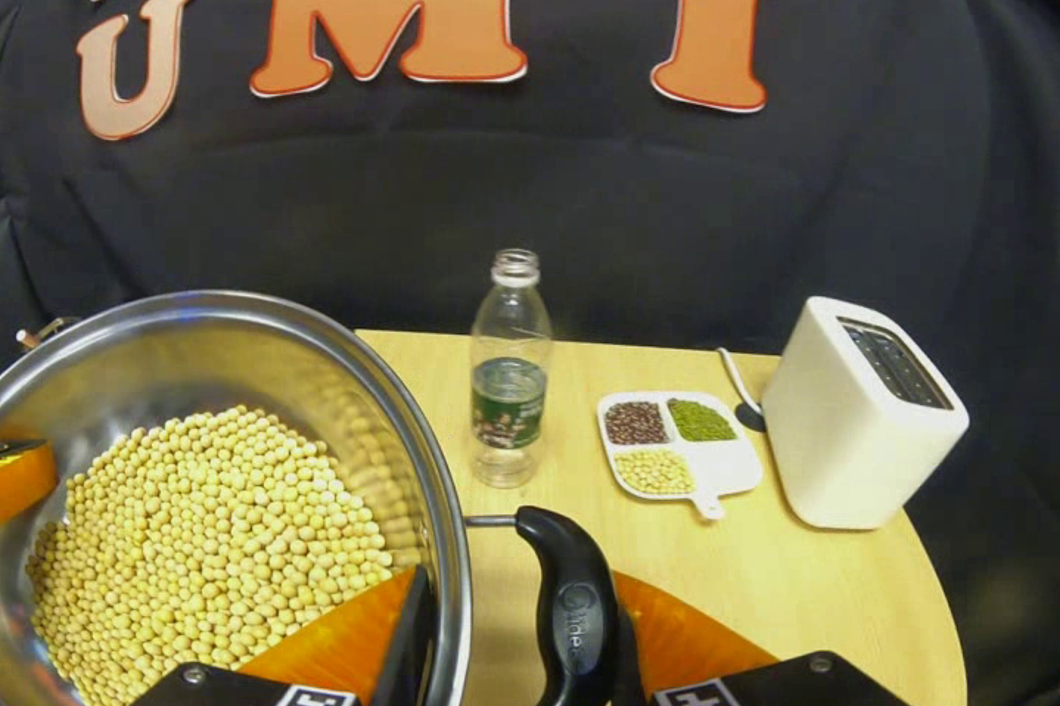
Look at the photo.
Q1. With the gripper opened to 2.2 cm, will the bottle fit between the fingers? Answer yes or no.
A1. no

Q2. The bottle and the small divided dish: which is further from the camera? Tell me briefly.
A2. The small divided dish is more distant.

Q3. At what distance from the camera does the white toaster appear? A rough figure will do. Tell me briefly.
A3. Depth: 28 cm.

